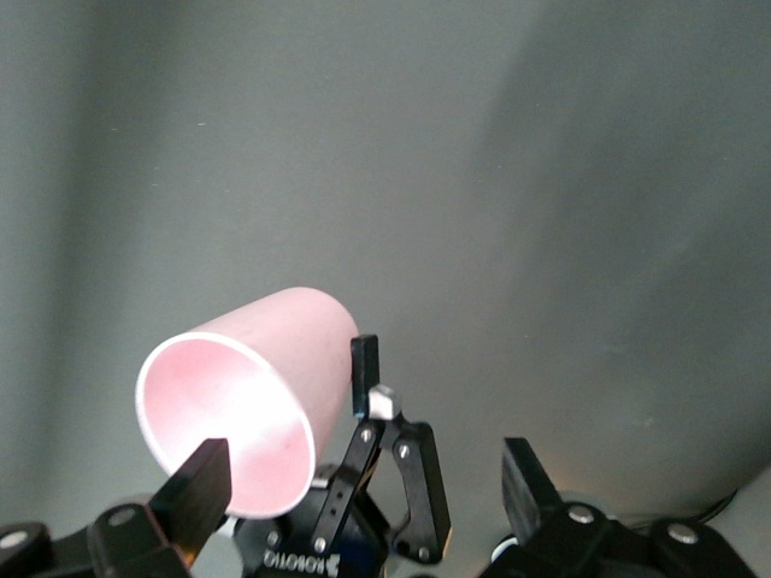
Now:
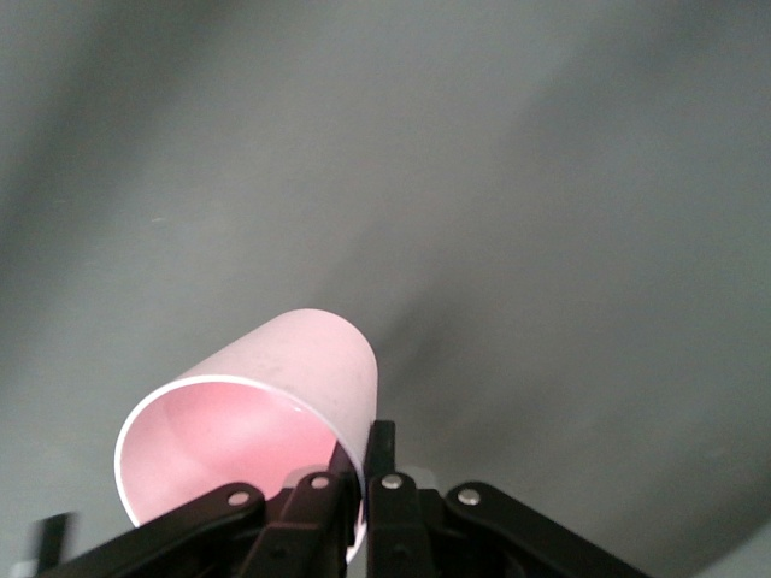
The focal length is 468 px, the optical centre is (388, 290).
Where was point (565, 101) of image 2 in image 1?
out of view
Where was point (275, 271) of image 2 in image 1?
[314, 149]
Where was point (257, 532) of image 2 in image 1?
on the gripper
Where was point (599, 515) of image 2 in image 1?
[709, 355]
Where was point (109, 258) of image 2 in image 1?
[162, 174]
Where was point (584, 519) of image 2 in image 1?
[693, 362]
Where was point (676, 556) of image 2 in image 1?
out of view
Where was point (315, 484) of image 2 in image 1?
on the gripper
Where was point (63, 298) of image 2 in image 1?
[133, 224]
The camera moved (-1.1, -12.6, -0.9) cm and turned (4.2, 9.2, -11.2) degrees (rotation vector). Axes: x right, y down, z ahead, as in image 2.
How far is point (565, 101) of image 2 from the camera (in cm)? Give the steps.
Same point in image 1: out of view, so can't triangulate
Depth ~ 48.4 cm
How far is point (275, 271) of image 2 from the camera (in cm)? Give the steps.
Same point in image 1: (314, 149)
Lens distortion: small
Corrected for the turn = (314, 149) rotated by (-4.2, -9.2, 11.2) degrees = (264, 162)
Parallax in y = 162 - 271 = -109 px
Pixels from centre = 162 - 290 = -128 px
Depth = (focal length * move down - pixels from centre * move ahead) / parallax = (468 * (-12.6) - (-128) * (-0.9)) / (-109) = (-5896.8 - 115.2) / (-109) = -6012 / (-109) = 55.2 cm
